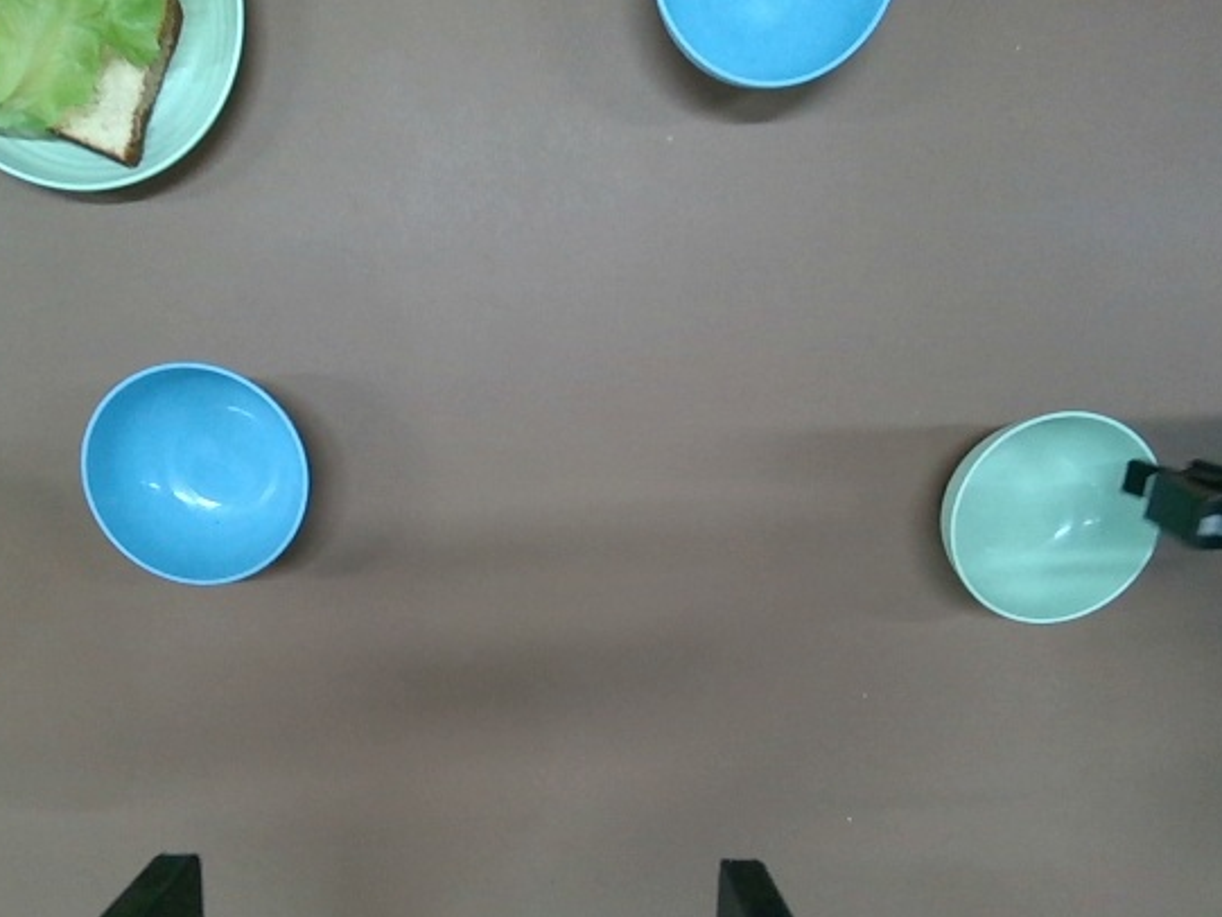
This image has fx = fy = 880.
Q1. Suppose a sheet of paper hides the photo's right half. Would most of the green bowl at (1046, 543) be hidden?
A1. Yes.

Q2. If this photo were printed on thin paper, held up to a light and viewed from the back, on which side would the blue bowl at (193, 464) be: right or left?
A2. Right.

